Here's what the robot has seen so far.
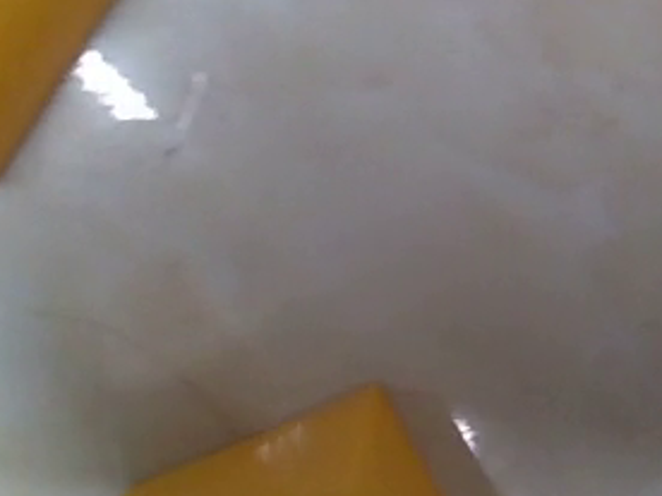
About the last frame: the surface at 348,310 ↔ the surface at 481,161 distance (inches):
0.8
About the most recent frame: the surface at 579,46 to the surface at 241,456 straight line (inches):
2.1
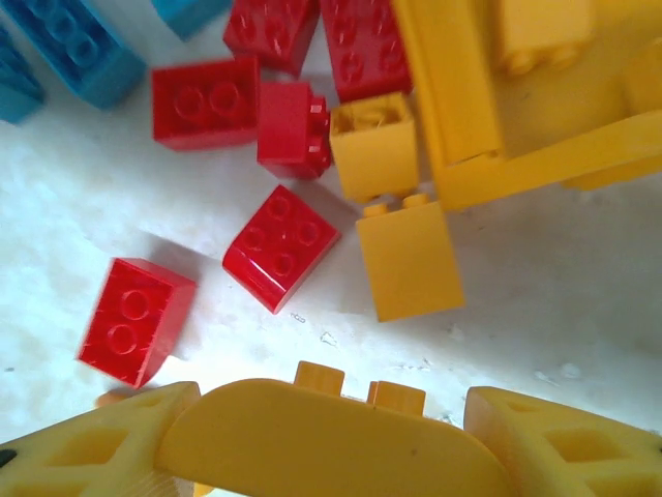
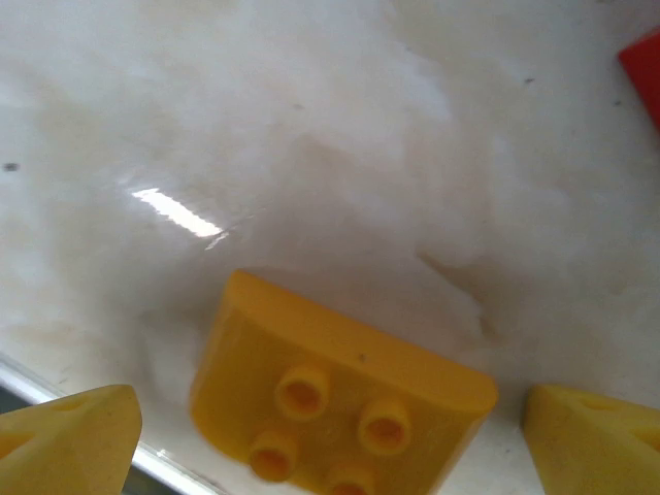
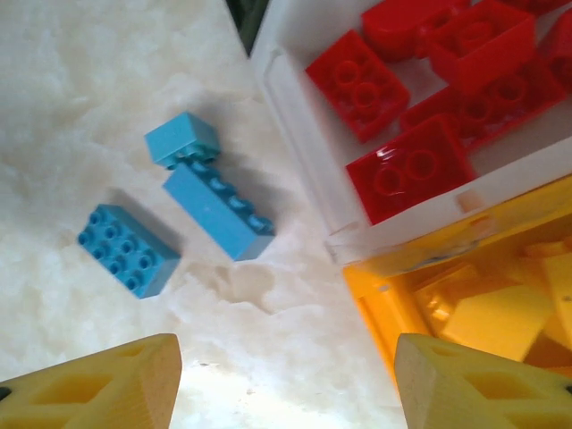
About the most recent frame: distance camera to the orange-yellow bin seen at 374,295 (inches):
6.1
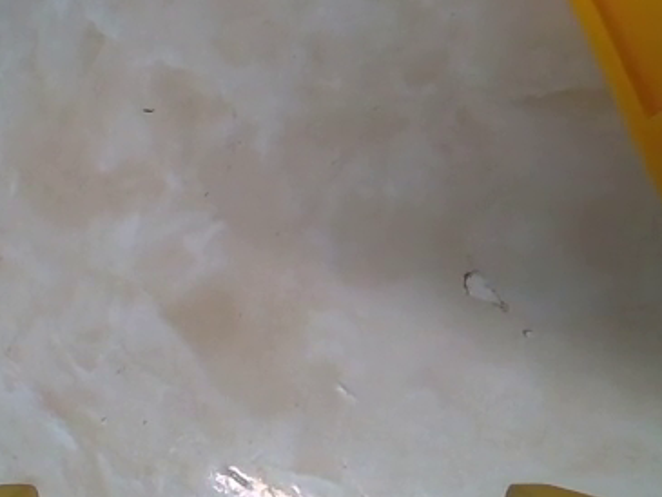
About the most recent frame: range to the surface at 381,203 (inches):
7.2
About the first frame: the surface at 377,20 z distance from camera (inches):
3.4
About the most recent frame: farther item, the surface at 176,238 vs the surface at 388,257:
surface at 176,238
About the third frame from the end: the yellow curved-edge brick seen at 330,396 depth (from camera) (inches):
3.0
